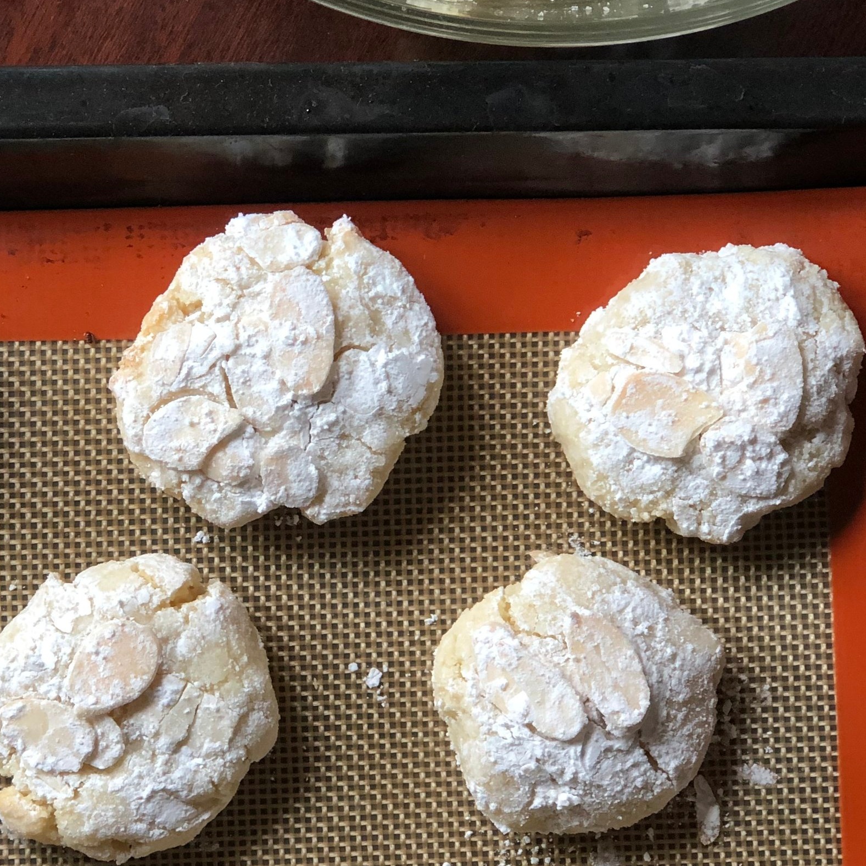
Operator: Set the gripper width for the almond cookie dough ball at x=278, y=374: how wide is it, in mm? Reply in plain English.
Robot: That'd be about 59 mm.
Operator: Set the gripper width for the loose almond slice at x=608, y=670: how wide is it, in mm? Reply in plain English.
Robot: That'd be about 12 mm.
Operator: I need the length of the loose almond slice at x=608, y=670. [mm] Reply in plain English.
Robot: Roughly 23 mm.
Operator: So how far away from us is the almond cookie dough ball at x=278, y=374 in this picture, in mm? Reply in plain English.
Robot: Maybe 410 mm.
